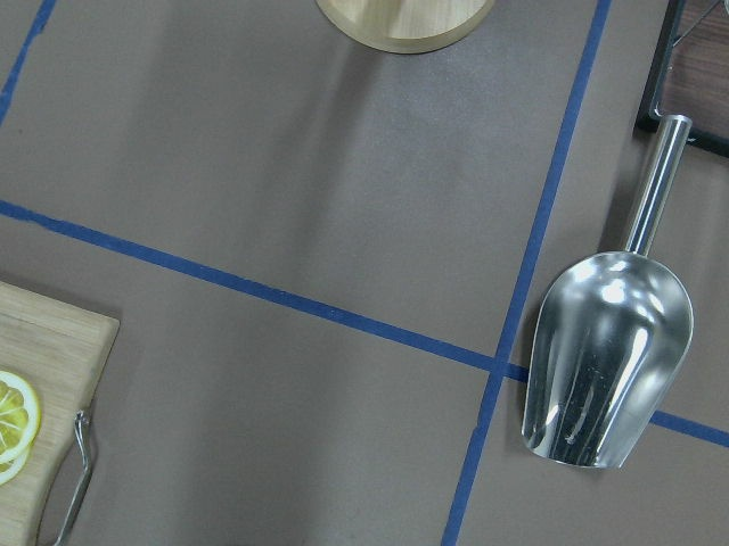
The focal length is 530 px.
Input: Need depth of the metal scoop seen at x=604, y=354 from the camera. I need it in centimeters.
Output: 33.3
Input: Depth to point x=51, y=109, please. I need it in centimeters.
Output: 38.1
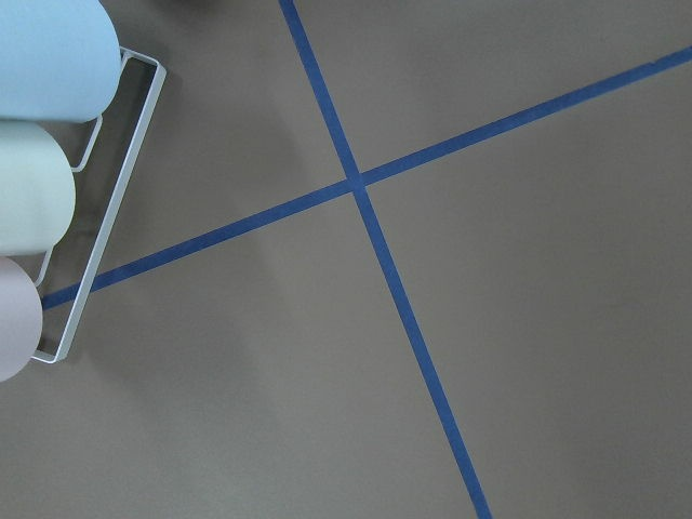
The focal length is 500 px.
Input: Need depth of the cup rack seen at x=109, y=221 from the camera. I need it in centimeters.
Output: 35.8
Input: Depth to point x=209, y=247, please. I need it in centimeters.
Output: 36.1
